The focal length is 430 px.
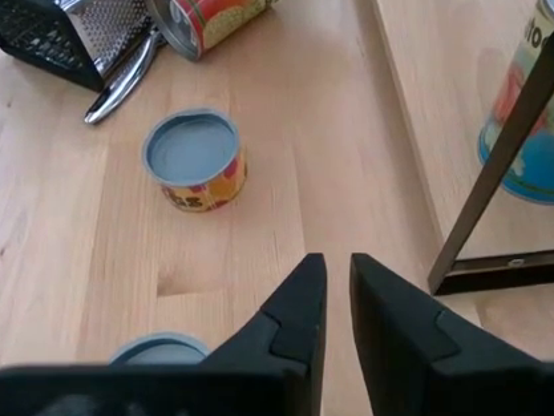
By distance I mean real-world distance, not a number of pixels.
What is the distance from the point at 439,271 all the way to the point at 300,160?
0.128 m

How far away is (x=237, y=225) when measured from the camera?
0.955 feet

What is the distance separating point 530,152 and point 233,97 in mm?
230

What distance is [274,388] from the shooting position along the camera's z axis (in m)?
0.035

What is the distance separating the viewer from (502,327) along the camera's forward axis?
23.3cm

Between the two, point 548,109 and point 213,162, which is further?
point 213,162

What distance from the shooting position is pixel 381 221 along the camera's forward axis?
278 millimetres

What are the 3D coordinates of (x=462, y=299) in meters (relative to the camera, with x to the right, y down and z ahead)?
(0.107, 0.053, 0.244)

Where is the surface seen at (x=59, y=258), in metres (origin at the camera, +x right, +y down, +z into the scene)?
(-0.144, 0.034, 0.296)

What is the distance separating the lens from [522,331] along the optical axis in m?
0.231

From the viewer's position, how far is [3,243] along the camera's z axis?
307mm

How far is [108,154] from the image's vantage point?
337 mm

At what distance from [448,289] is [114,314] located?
0.199 meters

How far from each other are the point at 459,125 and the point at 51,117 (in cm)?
31.6

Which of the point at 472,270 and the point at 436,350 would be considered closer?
the point at 436,350

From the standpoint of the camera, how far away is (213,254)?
11.11 inches

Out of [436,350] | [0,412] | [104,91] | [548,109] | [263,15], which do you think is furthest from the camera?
[263,15]

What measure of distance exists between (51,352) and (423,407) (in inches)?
10.18

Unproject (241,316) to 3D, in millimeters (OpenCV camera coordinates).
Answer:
(-21, 64, 258)

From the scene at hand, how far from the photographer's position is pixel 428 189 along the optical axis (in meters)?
0.235

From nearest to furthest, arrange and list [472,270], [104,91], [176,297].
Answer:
1. [472,270]
2. [176,297]
3. [104,91]

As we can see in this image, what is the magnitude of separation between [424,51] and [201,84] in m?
0.180

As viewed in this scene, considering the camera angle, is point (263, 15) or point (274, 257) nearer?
point (274, 257)
